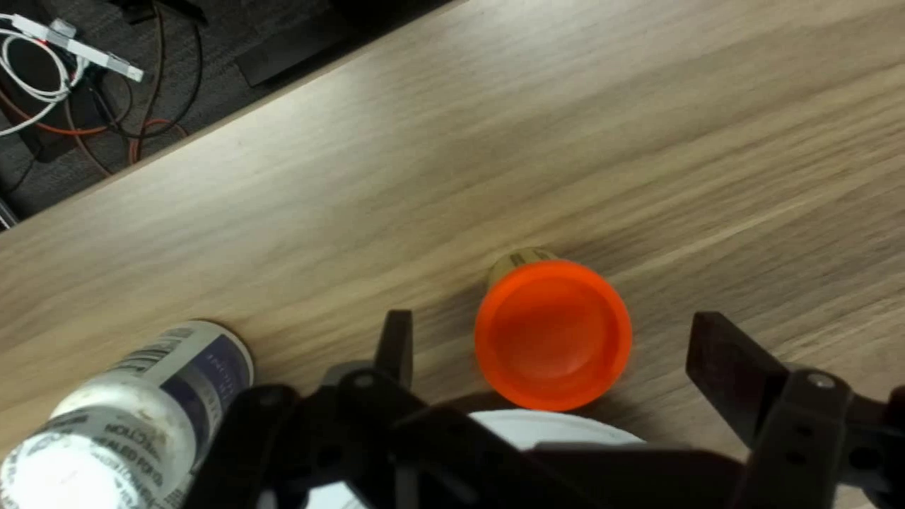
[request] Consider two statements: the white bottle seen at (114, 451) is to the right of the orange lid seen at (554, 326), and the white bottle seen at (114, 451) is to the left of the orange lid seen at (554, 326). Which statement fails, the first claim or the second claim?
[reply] The first claim.
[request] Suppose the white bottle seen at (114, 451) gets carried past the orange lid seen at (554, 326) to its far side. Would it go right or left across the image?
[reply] Right.
